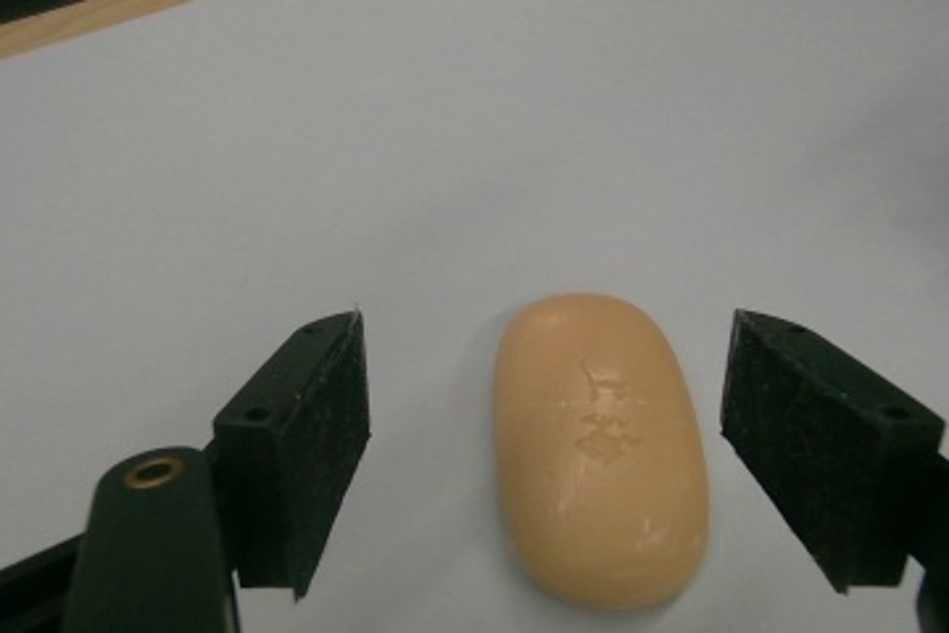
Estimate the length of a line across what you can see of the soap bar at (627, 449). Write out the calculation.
Real size ~ 5.6 cm
Edge pixels: (495, 458), (701, 445)
Apparent size = sqrt((701 - 495)**2 + (458 - 445)**2) = 206 px
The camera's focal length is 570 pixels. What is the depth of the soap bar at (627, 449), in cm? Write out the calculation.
Depth = focal length * real size / apparent size = 570 * 5.6 / 206 = 15.5 cm
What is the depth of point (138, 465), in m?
0.067
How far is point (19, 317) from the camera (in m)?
0.196
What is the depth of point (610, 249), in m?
0.219
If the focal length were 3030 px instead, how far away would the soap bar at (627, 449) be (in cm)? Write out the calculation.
Depth = focal length * real size / apparent size = 3030 * 5.6 / 206 = 82.4 cm
